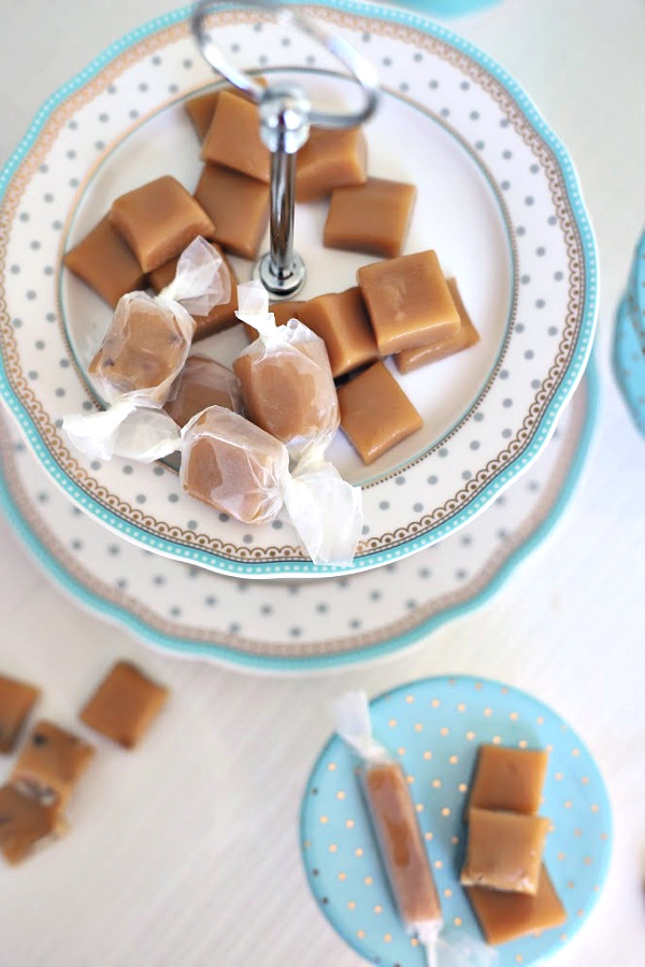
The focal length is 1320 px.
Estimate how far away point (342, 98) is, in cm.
41.8
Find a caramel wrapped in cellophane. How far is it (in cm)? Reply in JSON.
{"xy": [148, 347], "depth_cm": 37.4}
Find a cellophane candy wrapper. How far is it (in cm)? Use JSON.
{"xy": [251, 477], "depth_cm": 36.4}
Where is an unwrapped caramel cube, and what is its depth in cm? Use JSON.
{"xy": [158, 221], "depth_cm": 38.9}
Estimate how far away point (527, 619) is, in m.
0.434
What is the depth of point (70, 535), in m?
0.418
